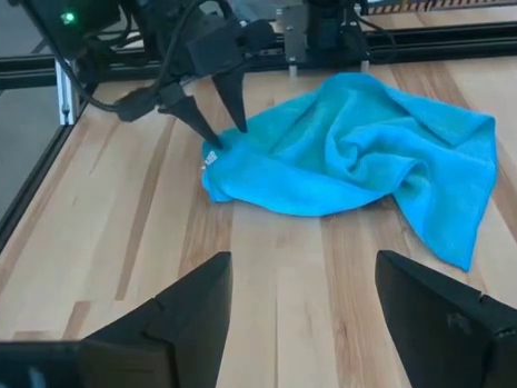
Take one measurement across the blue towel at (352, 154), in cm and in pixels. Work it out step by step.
Actual size ≈ 27.3 cm
Endpoints: (248, 126), (491, 193)
Size in the image = √((491 - 248)² + (193 - 126)²) = 252 px
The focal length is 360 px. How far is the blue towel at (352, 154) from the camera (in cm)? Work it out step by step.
Distance = focal length × actual size / size in the image = 360 × 27.3 / 252 = 39.0 cm
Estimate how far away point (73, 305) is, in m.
0.31
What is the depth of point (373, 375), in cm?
26.1
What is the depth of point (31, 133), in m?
0.49
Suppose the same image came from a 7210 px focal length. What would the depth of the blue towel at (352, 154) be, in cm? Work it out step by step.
Distance = focal length × actual size / size in the image = 7210 × 27.3 / 252 = 781.1 cm
